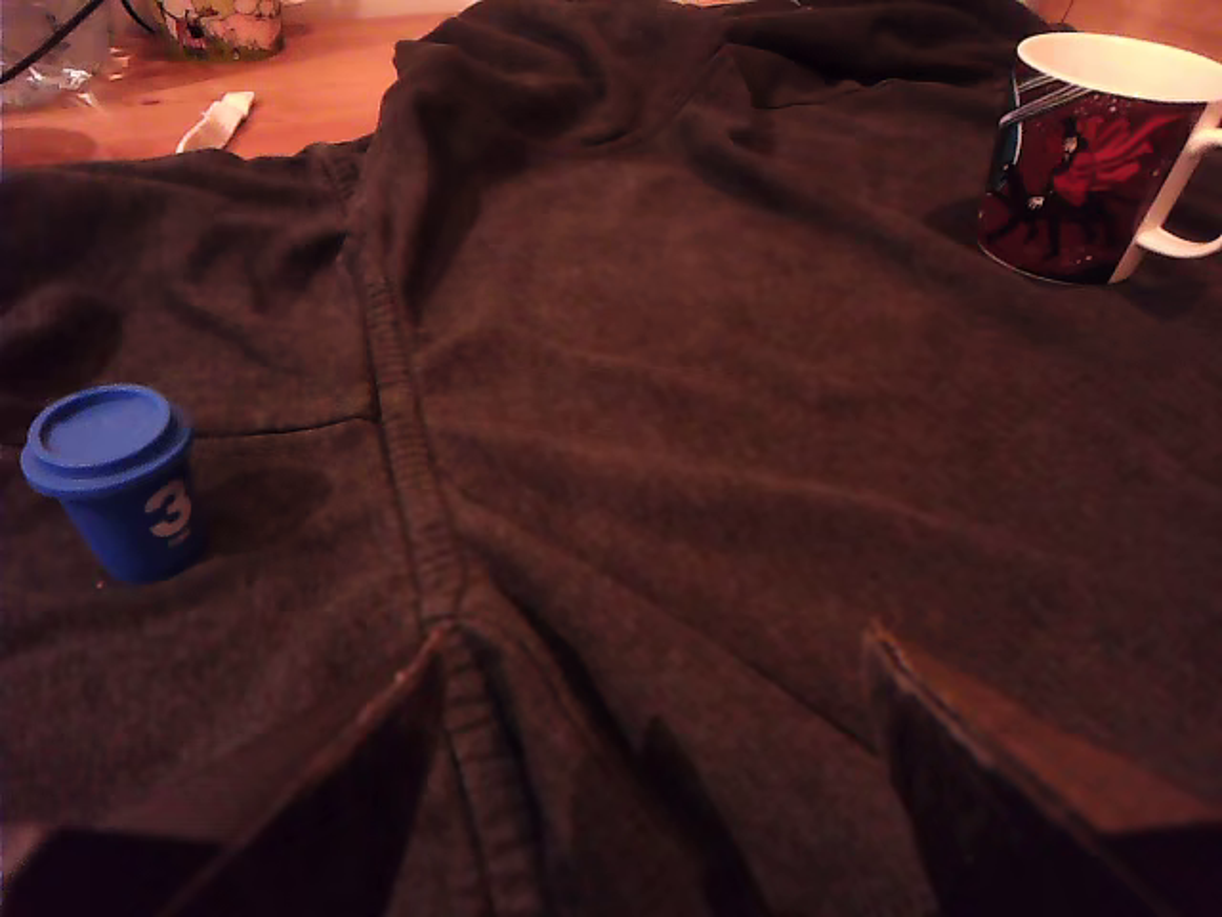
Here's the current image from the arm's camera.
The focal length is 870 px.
how far the mug at (1091, 163) from the blue capsule at (115, 478)
In meters, please.
roughly 0.346 metres

What's the span of the blue capsule along its longest direction (meters)?
Roughly 0.048 metres at its longest.

Pick the nearer of the table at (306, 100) and the mug.
The mug is closest.

what depth is the blue capsule at
In meters, please.
It's 0.196 metres away.

